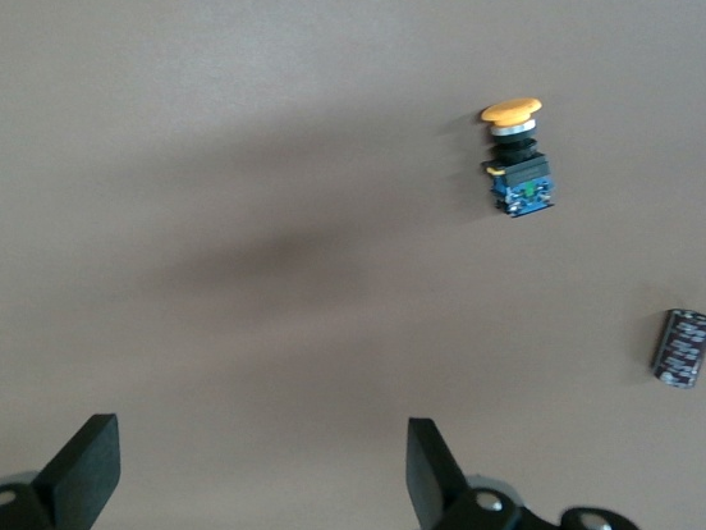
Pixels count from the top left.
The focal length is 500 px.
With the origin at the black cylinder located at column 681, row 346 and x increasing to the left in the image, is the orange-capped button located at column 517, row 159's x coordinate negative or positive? positive
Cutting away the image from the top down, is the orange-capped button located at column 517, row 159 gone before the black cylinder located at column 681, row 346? yes
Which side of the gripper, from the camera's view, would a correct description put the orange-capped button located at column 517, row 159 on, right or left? right
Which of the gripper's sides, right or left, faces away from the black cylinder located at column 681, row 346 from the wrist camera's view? left
